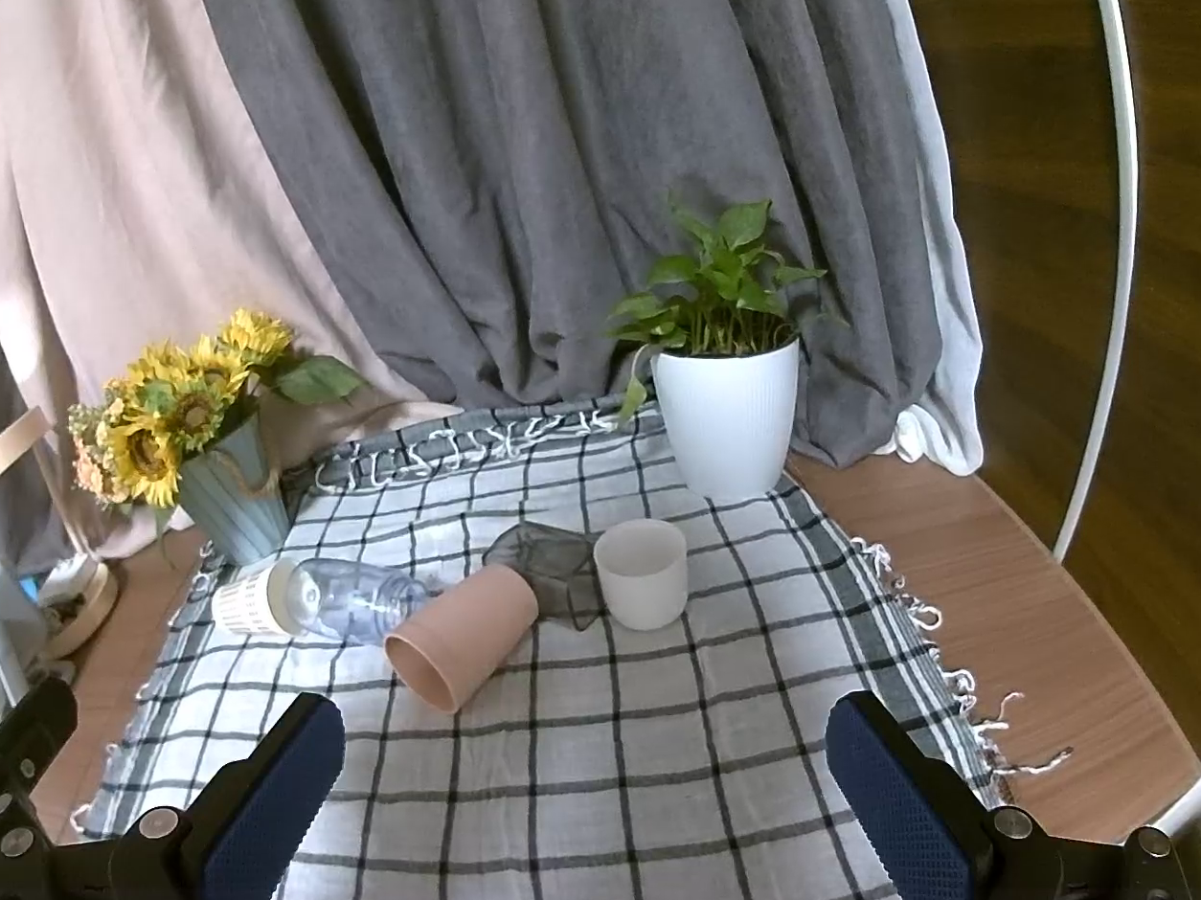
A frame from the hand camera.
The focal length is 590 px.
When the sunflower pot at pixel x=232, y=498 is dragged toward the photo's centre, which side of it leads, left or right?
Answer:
Right
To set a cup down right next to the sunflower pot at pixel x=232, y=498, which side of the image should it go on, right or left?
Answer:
Left
